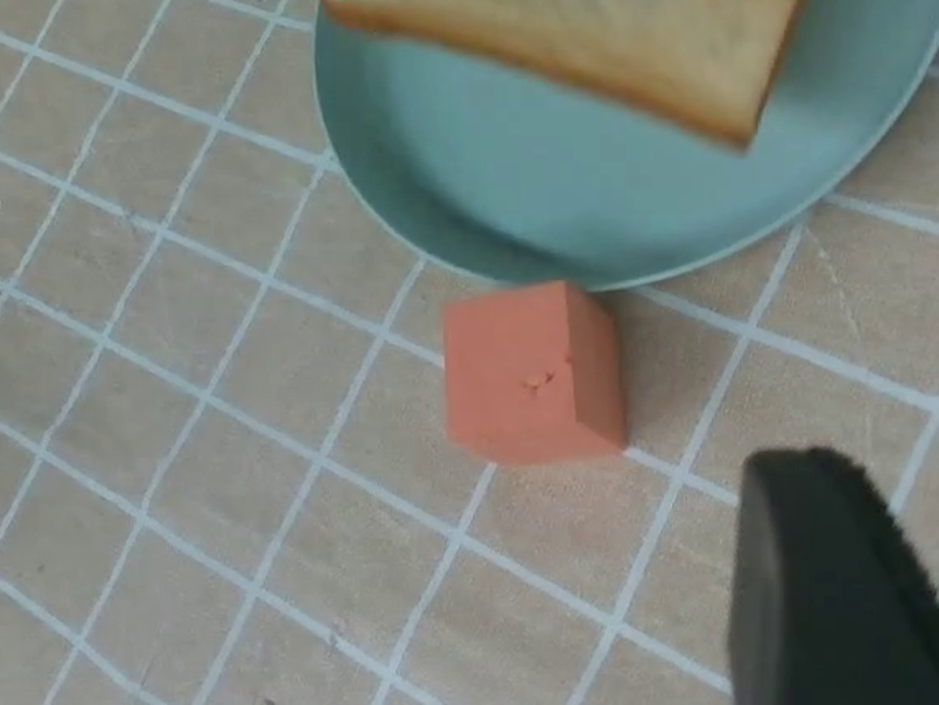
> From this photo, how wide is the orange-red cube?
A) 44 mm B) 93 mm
A
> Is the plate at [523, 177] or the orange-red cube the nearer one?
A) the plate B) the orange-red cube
B
